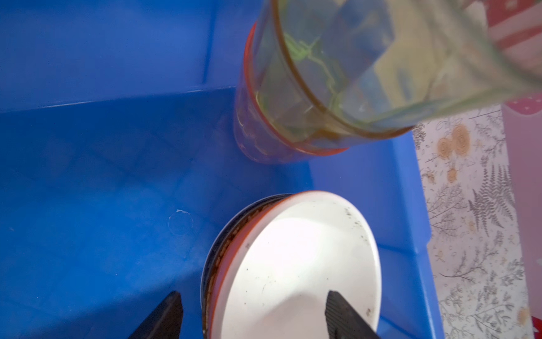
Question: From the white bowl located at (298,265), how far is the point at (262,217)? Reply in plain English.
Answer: My estimate is 6.6 centimeters.

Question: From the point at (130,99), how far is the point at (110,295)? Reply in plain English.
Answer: My estimate is 14.5 centimeters.

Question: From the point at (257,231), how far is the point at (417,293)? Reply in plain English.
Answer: My estimate is 13.0 centimeters.

